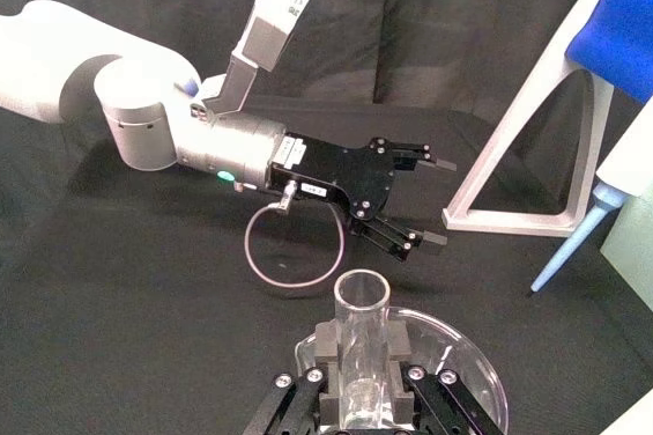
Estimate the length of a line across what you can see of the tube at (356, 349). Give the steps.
Real size ~ 1.6 cm
Edges: (338, 349), (387, 349)
Apparent size = 387 - 338 = 49 px
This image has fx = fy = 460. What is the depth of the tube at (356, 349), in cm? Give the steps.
Depth = focal length * real size / apparent size = 460 * 1.6 / 49 = 15.0 cm
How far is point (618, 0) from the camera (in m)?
0.366
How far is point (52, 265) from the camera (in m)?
0.404
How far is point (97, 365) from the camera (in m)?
0.329
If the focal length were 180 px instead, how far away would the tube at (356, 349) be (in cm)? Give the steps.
Depth = focal length * real size / apparent size = 180 * 1.6 / 49 = 5.9 cm
